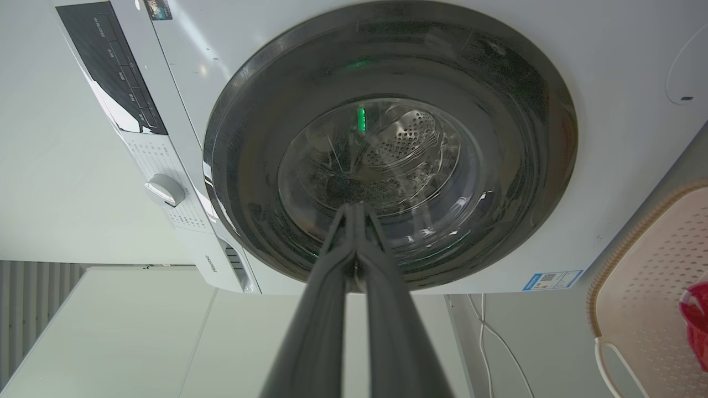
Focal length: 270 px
Operator: Can you estimate how far the spot at (548, 63) is from the spot at (139, 152)? Answer in centimetres. Round it.
Robot: 54
Operator: What's the distance to the spot at (548, 63) from the camera position? Answer in centimetres. Round it.
Robot: 27
Operator: From the camera's viewpoint, is the spot at (385, 56) closer in than the spot at (513, 147)? Answer yes or no.
Robot: yes
Operator: If I drew a straight line from the spot at (270, 284) to the spot at (513, 147), how long would it be? Answer in centimetres. Round it.
Robot: 51
Operator: Say which is nearer to the lens: the spot at (297, 85) or the spot at (270, 284).
Robot: spot at (297, 85)
Operator: Ranking the spot at (230, 143) and the spot at (139, 152) by distance from the camera, which comes out farther?
Robot: spot at (139, 152)
